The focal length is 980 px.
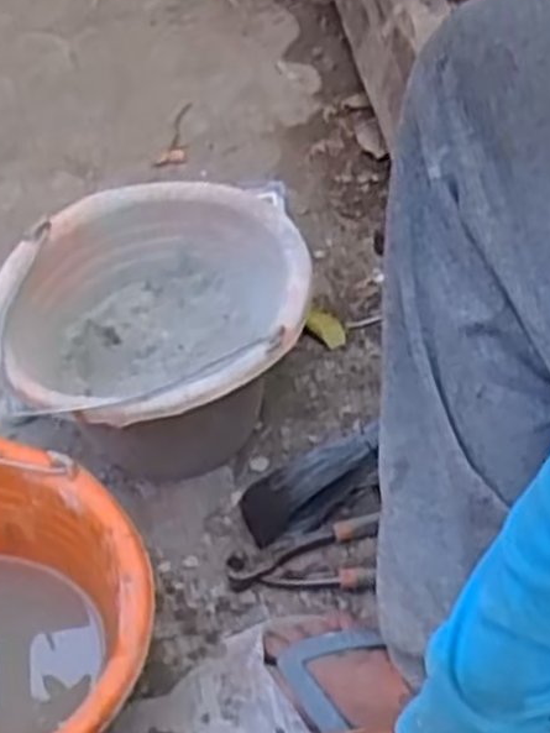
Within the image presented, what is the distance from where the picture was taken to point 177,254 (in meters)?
0.893

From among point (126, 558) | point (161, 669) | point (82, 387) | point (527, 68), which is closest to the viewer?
point (527, 68)

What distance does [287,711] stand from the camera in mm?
654

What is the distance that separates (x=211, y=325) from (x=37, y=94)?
49.8 cm

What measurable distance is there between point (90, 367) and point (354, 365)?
0.799ft

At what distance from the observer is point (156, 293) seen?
2.981ft

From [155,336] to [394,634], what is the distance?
398 mm

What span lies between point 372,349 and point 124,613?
425 mm

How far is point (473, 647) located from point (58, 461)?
1.034ft

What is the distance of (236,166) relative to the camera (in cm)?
114.7

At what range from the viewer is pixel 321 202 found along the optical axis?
3.531ft

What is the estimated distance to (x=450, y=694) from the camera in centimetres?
47.0

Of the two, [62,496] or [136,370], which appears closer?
[62,496]

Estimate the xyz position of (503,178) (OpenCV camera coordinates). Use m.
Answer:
(0.111, -0.090, 0.476)

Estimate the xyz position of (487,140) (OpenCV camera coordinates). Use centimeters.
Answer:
(10.3, -10.8, 47.7)

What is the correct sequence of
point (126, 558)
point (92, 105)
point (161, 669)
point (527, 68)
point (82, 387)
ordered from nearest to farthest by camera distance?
point (527, 68) < point (126, 558) < point (161, 669) < point (82, 387) < point (92, 105)

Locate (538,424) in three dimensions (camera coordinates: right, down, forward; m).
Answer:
(0.145, 0.032, 0.533)

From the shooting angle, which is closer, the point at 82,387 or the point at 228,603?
the point at 228,603

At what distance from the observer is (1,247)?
106.4 cm

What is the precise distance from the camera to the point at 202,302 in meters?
0.906

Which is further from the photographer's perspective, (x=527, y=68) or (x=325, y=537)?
(x=325, y=537)

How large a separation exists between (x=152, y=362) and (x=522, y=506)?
49.8 cm

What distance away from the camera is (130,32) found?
132.5 centimetres
